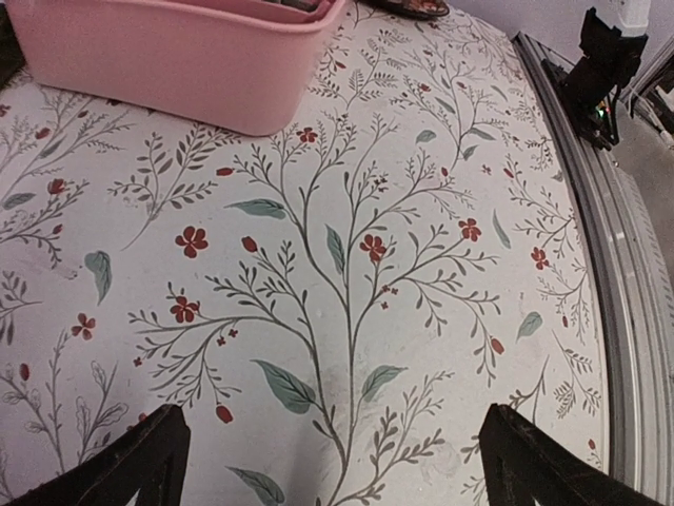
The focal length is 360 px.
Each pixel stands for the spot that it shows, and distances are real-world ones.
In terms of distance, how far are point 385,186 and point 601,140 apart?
0.359 meters

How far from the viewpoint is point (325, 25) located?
0.150 meters

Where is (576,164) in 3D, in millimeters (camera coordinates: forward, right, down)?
(321, 263, -90)

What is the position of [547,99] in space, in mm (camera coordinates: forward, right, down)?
(397, 287, -199)

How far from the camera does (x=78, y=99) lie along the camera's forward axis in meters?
0.195

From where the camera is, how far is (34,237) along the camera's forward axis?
0.144 metres

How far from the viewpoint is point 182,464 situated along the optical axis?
0.286 feet

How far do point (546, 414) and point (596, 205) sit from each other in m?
0.235

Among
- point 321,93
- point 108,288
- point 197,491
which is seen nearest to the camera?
point 197,491

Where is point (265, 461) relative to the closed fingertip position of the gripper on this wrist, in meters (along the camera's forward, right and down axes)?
(0.036, -0.029, 0.037)

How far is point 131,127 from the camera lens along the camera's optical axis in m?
0.194

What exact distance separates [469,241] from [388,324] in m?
0.084

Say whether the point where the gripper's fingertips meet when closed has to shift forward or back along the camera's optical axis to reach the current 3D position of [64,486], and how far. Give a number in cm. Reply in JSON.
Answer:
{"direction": "back", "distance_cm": 4.7}

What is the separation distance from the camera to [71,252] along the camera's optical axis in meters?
0.148

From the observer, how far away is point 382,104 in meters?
0.267

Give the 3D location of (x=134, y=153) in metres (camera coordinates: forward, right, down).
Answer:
(0.185, -0.118, -0.056)

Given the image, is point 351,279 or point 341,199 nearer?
point 351,279

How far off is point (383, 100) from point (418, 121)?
3.3 centimetres

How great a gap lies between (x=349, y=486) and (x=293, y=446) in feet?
0.101

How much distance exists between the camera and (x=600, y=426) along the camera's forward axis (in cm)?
17.4

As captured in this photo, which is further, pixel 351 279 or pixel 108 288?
pixel 351 279

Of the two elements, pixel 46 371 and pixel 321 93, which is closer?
pixel 46 371

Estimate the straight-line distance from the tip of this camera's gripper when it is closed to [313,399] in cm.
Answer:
5.7

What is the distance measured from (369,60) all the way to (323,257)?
21.4cm

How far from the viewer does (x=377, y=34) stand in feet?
1.100

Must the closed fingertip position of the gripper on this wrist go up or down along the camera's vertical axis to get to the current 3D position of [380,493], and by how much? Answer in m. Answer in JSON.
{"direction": "down", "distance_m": 0.057}

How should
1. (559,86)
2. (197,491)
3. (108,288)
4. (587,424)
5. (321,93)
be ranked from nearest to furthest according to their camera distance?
(197,491) → (108,288) → (587,424) → (321,93) → (559,86)
